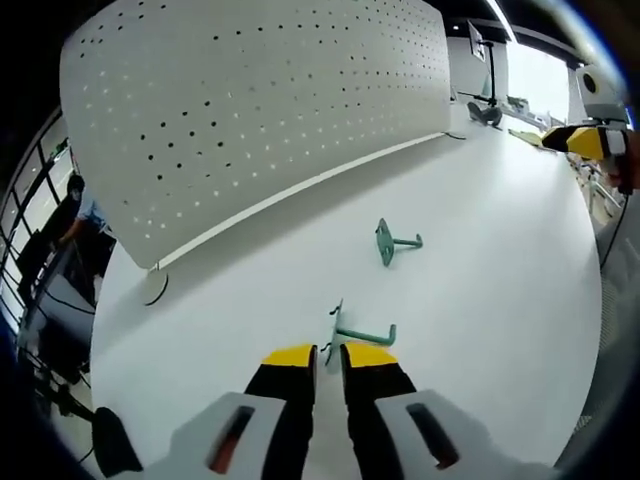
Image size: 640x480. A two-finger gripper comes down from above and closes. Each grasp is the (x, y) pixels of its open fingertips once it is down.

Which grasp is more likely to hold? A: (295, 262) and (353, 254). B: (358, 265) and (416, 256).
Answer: B

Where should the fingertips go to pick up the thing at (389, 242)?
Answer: [[367, 249], [399, 245]]

